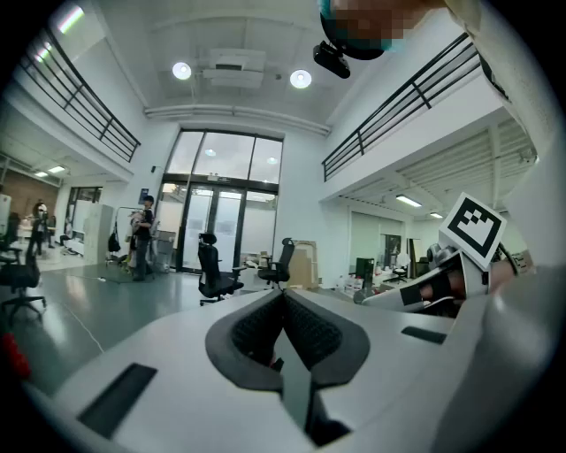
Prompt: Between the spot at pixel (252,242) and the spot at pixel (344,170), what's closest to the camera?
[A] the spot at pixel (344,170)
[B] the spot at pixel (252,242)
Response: [A] the spot at pixel (344,170)

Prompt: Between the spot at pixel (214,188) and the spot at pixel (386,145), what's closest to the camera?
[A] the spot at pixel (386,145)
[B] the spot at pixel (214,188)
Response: [A] the spot at pixel (386,145)

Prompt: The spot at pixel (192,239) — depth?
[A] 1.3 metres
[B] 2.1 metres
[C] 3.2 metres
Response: [C] 3.2 metres

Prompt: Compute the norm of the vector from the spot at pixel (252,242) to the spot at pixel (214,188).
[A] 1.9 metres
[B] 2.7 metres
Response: [A] 1.9 metres

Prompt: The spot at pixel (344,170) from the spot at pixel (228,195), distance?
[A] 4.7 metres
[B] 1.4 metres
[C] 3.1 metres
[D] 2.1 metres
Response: [C] 3.1 metres

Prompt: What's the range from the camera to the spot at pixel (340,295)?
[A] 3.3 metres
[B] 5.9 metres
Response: [A] 3.3 metres

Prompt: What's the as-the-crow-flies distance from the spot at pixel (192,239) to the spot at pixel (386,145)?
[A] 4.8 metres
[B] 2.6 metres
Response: [A] 4.8 metres

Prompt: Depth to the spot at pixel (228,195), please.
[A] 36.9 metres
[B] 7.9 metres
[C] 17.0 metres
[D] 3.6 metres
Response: [D] 3.6 metres

